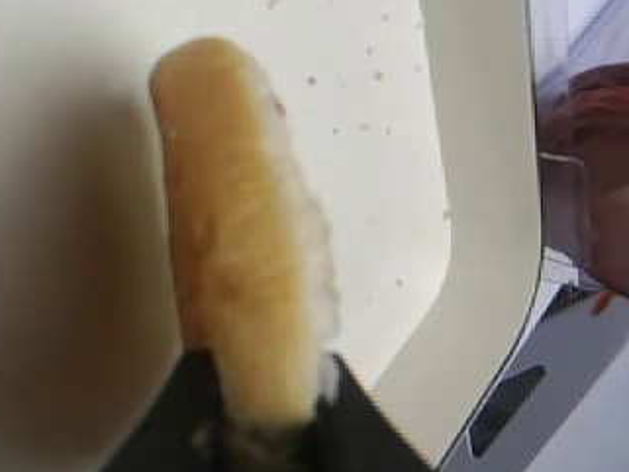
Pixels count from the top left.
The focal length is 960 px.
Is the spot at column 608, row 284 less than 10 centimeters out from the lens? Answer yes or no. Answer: no
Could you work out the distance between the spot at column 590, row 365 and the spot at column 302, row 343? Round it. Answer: 37 centimeters
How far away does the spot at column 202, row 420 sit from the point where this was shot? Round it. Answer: 10 centimeters
